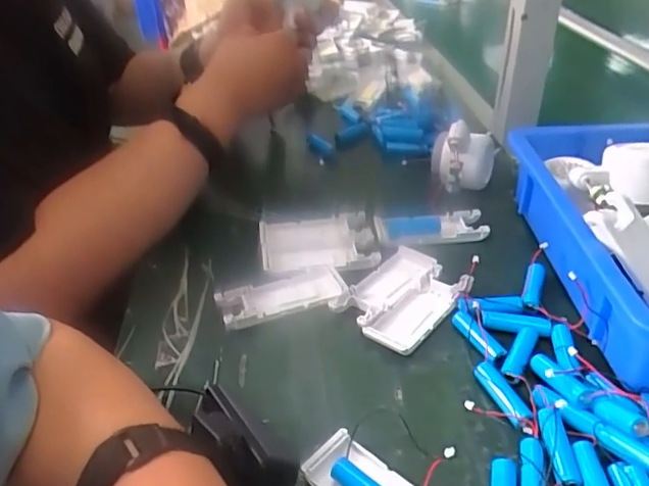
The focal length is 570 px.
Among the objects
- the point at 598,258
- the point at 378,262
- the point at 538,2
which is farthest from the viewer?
the point at 538,2

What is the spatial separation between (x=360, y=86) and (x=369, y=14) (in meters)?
0.284

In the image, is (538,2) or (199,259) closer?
(199,259)

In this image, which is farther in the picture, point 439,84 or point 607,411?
point 439,84

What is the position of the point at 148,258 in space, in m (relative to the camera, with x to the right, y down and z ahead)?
(-0.162, 0.015, 0.522)

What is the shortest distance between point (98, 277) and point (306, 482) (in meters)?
0.278

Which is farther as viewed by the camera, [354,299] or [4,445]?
[354,299]

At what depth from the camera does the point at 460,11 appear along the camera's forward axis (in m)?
1.398

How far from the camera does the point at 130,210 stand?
51.0cm

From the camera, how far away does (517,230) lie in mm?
560

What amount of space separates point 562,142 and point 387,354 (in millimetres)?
288

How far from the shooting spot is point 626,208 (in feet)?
1.342

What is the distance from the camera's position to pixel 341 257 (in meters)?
0.520

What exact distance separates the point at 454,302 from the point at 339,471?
174 mm

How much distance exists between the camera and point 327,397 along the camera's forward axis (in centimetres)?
40.1

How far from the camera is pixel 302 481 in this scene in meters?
0.343

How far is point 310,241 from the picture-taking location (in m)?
0.542

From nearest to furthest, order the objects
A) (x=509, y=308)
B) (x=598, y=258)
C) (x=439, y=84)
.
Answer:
1. (x=598, y=258)
2. (x=509, y=308)
3. (x=439, y=84)

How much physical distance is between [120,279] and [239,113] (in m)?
0.300

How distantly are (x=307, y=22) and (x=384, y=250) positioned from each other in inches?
12.99

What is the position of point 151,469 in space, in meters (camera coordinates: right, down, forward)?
(-0.081, 0.105, 0.265)

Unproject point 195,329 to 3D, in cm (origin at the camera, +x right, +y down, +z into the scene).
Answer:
(-10.4, 6.9, 45.5)

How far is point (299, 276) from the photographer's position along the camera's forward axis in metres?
0.504
